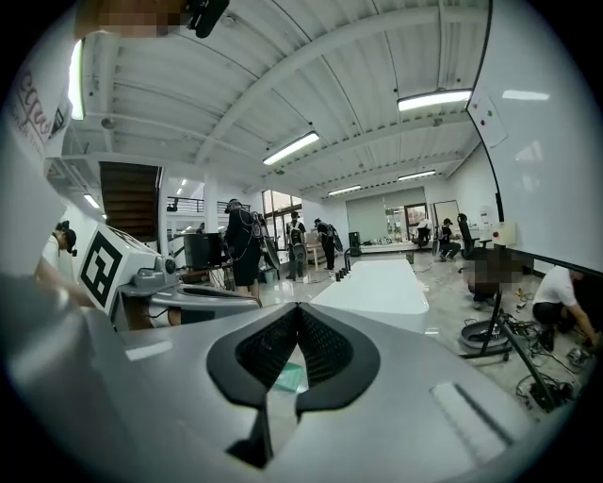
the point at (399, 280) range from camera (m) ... 1.03
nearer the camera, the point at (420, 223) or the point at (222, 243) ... point at (222, 243)
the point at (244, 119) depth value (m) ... 1.67
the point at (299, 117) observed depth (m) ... 1.79
